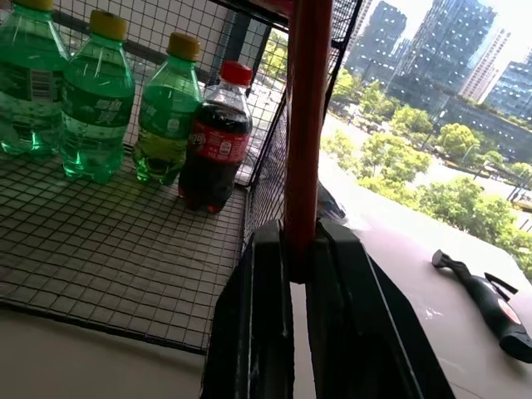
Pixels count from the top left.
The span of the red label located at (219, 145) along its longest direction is 0.057 metres.
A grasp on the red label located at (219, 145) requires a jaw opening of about 0.031 metres.
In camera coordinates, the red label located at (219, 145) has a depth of 0.323 metres.
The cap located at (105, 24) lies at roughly 0.265 metres from the camera.
